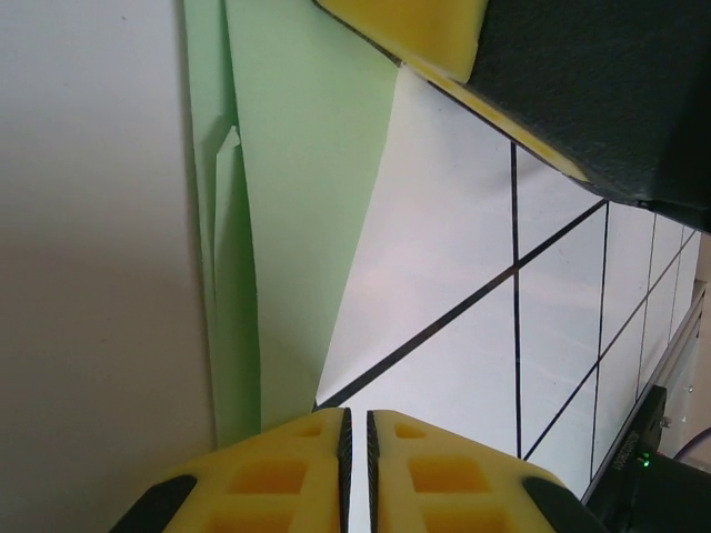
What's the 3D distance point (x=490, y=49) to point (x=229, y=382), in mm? 74 mm.
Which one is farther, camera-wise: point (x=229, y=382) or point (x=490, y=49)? Point (x=229, y=382).
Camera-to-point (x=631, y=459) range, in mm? 338 mm.
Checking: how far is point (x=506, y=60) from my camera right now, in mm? 61 mm.
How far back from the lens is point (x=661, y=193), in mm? 66 mm.
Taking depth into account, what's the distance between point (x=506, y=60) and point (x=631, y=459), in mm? 382 mm.
